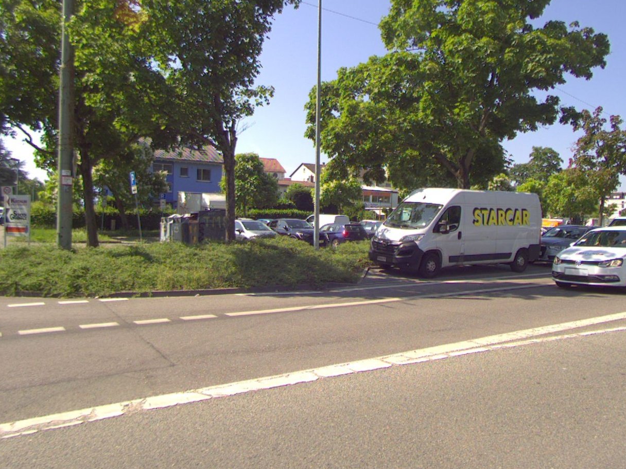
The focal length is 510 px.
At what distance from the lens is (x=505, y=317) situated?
7.51 metres

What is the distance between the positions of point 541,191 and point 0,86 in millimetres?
69060

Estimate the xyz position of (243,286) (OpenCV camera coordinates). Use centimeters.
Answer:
(-148, 105, 1081)

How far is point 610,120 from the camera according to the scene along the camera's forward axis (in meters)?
25.6

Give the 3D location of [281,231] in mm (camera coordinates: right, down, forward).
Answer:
(-929, -91, 14881)

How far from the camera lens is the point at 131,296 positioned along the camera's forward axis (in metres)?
8.98

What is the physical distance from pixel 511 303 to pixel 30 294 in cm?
856

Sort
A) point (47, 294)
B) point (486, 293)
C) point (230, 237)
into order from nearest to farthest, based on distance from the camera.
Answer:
point (47, 294), point (486, 293), point (230, 237)

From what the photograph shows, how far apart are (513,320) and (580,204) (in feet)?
245

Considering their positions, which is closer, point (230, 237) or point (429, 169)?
point (230, 237)

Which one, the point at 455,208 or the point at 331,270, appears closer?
the point at 331,270

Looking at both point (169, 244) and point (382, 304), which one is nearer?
point (382, 304)

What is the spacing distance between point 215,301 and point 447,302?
4046mm

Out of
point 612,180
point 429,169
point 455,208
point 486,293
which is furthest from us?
point 612,180

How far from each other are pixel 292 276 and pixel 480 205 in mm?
6830

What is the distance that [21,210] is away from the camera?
15.3m

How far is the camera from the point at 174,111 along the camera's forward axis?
12128 millimetres

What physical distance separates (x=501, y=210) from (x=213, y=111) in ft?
29.9

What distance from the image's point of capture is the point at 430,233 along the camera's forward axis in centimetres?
1418

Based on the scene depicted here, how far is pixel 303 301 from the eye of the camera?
351 inches

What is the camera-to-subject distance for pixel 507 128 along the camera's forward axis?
75.1ft

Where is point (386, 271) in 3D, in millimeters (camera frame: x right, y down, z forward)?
(2041, 992, 14348)

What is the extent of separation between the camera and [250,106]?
14672 mm
